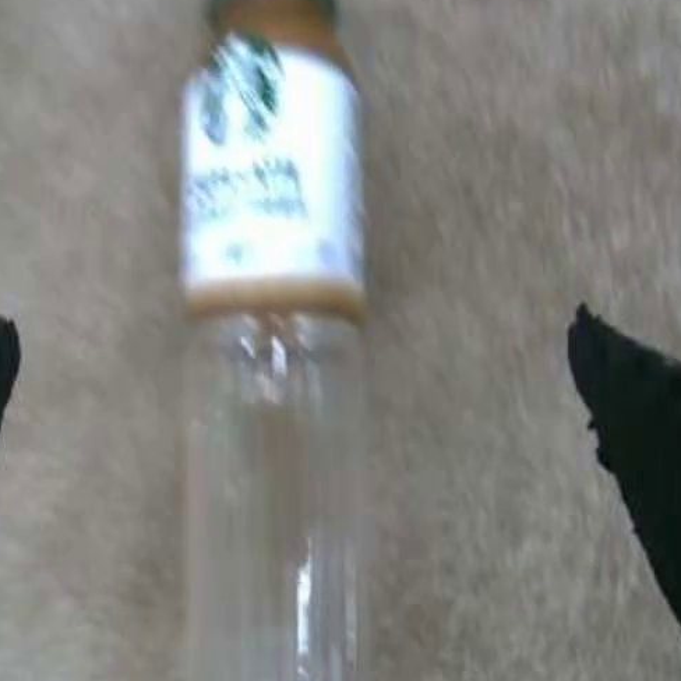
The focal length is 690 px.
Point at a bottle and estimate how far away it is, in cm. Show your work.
Location: (271, 170)
Edge pixels: (187, 308), (365, 308)
Apparent span = 365 - 187 = 178 px
Real span ≈ 5.6 cm
Distance = focal length · real span / apparent span = 690 · 5.6 / 178 = 21.7 cm
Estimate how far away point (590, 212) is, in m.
0.254
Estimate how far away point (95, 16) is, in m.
0.268
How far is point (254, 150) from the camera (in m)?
0.211
